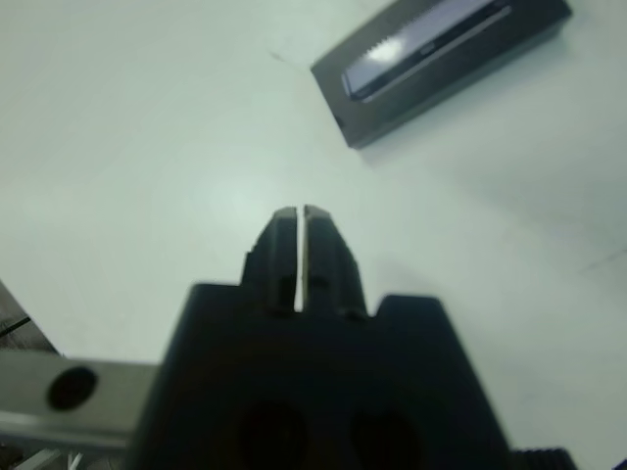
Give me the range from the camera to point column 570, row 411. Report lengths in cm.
~15.7 centimetres

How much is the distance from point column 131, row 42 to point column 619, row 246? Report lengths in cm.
~39.5 centimetres

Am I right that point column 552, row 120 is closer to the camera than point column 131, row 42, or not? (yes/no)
Yes

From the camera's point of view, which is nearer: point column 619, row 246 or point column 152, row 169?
Point column 619, row 246

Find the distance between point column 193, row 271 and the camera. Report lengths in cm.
~29.2 centimetres

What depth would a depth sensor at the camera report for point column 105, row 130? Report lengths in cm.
~30.7 centimetres

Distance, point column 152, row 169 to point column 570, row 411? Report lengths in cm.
~36.9 centimetres

